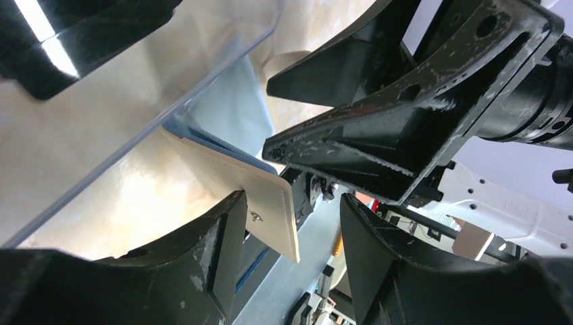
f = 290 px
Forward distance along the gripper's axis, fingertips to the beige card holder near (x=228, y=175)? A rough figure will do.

1 cm

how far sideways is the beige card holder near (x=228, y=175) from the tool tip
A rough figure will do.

3 cm to the left

